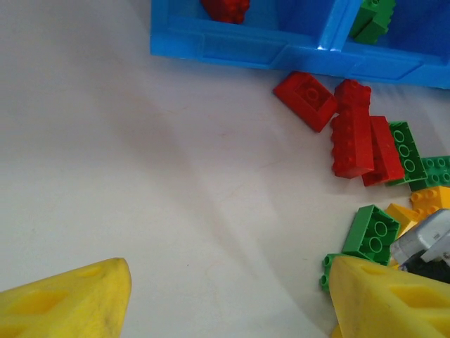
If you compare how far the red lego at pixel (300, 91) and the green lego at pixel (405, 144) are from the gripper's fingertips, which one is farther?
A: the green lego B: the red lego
A
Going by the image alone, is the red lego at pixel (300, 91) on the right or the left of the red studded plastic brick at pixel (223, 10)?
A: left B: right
B
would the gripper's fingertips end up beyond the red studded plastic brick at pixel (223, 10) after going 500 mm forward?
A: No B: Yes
B
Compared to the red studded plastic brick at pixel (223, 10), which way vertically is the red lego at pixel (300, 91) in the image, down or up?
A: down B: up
A
